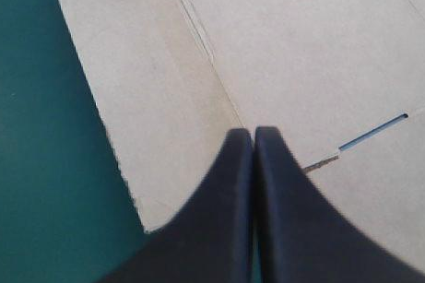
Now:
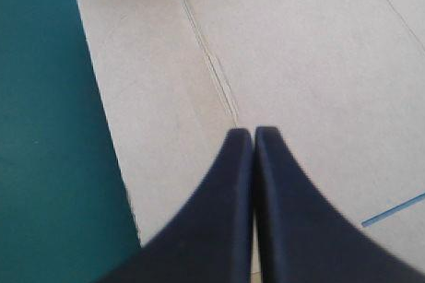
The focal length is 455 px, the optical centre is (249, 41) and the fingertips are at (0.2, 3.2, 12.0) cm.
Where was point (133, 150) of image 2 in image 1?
[110, 91]
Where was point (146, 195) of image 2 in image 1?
[124, 130]
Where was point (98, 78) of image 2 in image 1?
[69, 25]
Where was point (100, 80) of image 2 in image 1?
[71, 26]
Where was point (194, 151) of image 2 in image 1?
[172, 90]
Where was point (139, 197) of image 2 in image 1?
[118, 131]
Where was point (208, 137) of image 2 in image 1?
[186, 77]
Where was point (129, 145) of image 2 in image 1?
[106, 86]
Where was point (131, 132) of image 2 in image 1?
[107, 74]
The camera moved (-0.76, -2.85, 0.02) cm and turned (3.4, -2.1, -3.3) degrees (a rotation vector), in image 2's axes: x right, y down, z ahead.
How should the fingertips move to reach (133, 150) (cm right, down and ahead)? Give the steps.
Match in image 1: (110, 91)
Lens distortion: small
Corrected for the turn = (110, 91) rotated by (-3.4, 2.1, 3.3) degrees = (124, 110)
Disparity in y = 110 - 150 = -40 px
Pixels from centre = 110 - 41 = 69 px
Depth = (focal length * move down - pixels from centre * move ahead) / disparity = (455 * (-2.85) - 69 * 0.02) / (-40) = (-1296.75 - 1.38) / (-40) = -1298.13 / (-40) = 32.5 cm
Right of the camera = (x - centre x) * depth / focal length = (133 - 249) * 32.5 / 455 = -8.3 cm
Down from the camera = (y - centre y) * depth / focal length = (150 - 41) * 32.5 / 455 = 7.8 cm
From the fingertips = (right, down, depth) - fingertips = (-8.3, 7.8, 32.5) - (0.2, 3.2, 12.0) = (-8.5, 4.6, 20.5) cm
If I closed now, would that point be between the fingertips? no
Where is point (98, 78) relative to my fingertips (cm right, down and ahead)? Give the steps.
Match in image 1: (69, 25)
Lens distortion: small
Corrected for the turn = (69, 25) rotated by (-3.4, 2.1, 3.3) degrees = (89, 42)
Disparity in y = 42 - 78 = -36 px
Pixels from centre = 42 - 41 = 1 px
Depth = (focal length * move down - pixels from centre * move ahead) / disparity = (455 * (-2.85) - 1 * 0.02) / (-36) = (-1296.75 - 0.02) / (-36) = -1296.77 / (-36) = 36.0 cm
Right of the camera = (x - centre x) * depth / focal length = (98 - 249) * 36.0 / 455 = -11.9 cm
Down from the camera = (y - centre y) * depth / focal length = (78 - 41) * 36.0 / 455 = 2.9 cm
From the fingertips = (right, down, depth) - fingertips = (-11.9, 2.9, 36.0) - (0.2, 3.2, 12.0) = (-12.1, -0.3, 24.0) cm
If I closed now, would that point be between the fingertips? no
